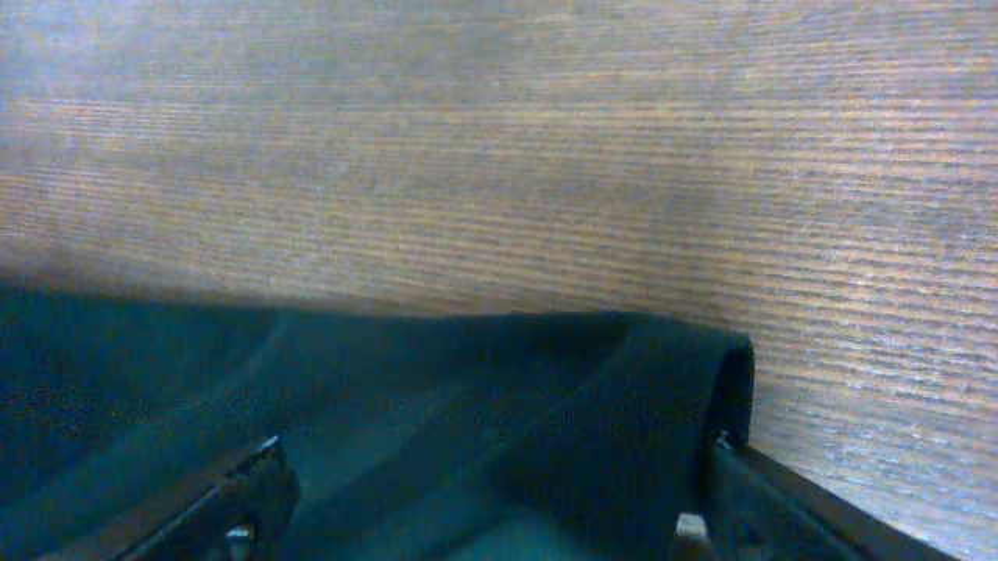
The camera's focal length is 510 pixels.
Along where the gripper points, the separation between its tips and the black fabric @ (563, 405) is 24 millimeters.
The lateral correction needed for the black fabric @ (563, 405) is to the right.
